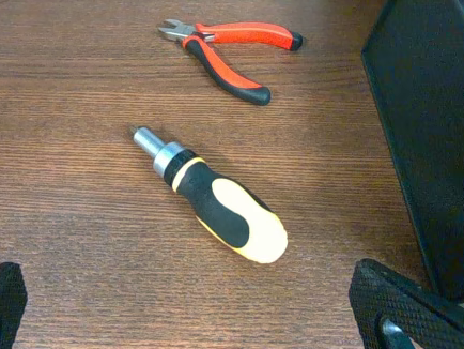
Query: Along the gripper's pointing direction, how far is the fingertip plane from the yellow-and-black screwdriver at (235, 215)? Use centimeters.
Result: 7.2
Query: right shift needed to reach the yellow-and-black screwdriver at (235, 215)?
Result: yes
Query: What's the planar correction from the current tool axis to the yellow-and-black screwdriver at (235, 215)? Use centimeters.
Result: right: 2.3 / down: 3.0
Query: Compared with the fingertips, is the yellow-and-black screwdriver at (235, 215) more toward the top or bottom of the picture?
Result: top
